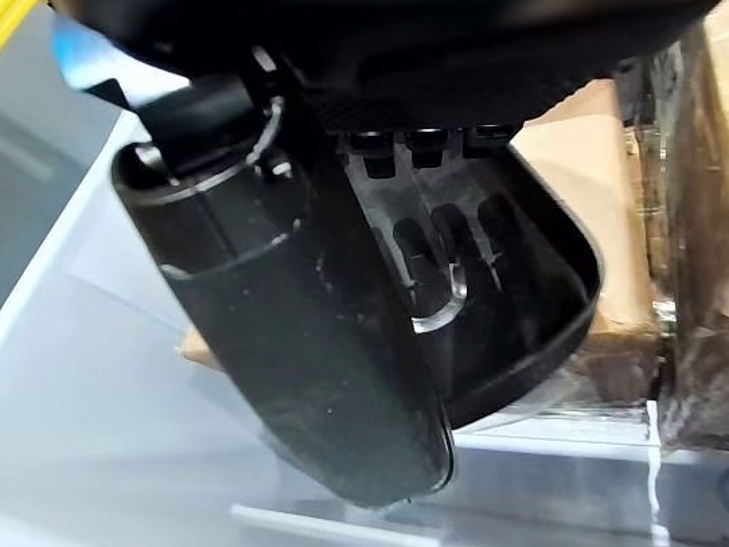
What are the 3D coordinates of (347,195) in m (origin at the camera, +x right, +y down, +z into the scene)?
(-0.003, -0.013, 0.067)

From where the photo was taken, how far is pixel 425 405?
8.4 cm

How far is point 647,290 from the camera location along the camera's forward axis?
0.176 m

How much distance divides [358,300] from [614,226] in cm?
17.8

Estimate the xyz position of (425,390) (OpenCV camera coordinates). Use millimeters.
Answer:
(13, 24, 83)

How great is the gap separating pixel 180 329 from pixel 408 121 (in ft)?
1.018

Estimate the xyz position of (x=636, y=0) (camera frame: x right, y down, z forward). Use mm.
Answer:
(30, -30, 43)

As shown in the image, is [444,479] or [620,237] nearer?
[444,479]

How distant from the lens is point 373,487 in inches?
3.55

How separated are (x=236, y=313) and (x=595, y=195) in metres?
0.205

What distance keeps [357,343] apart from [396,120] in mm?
39

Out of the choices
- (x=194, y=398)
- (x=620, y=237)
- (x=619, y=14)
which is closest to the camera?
(x=619, y=14)

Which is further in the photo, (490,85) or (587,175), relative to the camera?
(587,175)

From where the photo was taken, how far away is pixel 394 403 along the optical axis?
7.7 centimetres

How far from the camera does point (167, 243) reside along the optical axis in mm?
56

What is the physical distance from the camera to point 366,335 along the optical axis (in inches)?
2.73

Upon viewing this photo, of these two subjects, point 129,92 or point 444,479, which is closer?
point 129,92

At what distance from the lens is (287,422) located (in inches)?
2.97

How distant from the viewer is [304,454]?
0.266ft

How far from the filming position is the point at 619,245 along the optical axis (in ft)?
0.615

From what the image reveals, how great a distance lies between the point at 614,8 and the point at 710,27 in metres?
0.187

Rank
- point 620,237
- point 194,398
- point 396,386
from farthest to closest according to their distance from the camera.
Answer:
point 194,398 > point 620,237 > point 396,386
